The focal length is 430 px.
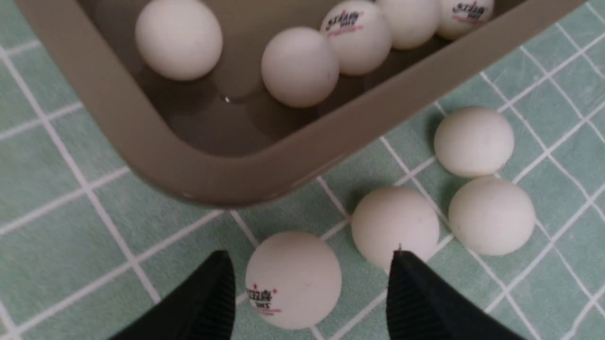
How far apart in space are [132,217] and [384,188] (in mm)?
116

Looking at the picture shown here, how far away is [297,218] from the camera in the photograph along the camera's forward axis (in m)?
0.213

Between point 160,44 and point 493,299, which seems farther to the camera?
point 493,299

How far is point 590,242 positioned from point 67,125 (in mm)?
297

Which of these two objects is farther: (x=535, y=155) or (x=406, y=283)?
(x=535, y=155)

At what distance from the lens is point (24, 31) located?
0.211 m

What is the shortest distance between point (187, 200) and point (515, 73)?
266 mm

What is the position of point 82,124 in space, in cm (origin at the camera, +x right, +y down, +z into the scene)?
(-10.4, -2.4, 20.1)

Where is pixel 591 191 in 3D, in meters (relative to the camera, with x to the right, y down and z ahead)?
(0.184, 0.010, 0.275)

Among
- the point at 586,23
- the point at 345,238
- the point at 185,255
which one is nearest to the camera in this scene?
the point at 185,255

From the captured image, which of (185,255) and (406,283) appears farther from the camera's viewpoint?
(185,255)

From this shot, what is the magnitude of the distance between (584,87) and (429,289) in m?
0.296

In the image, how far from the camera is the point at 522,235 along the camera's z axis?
0.210 metres

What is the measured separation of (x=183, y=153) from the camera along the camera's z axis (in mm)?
117

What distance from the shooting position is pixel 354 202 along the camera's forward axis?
0.225 metres

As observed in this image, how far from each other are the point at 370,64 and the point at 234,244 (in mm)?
117

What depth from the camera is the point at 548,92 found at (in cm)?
29.9

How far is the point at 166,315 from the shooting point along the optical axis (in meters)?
0.083

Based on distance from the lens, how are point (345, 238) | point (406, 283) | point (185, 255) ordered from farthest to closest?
point (345, 238)
point (185, 255)
point (406, 283)

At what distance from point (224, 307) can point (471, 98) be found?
230mm

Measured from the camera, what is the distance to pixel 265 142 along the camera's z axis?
8.67 inches

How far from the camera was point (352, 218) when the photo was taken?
0.204 m

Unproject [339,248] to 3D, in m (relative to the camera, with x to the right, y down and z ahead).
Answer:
(0.018, 0.037, 0.213)
